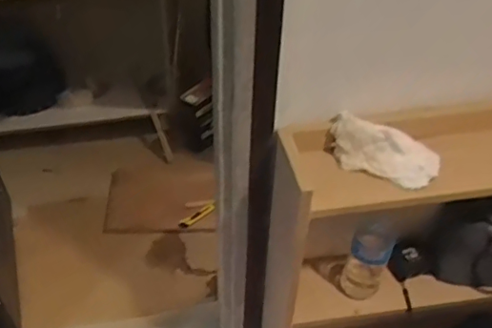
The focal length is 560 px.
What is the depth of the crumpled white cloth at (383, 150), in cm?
92.6
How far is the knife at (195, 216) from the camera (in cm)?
189.7
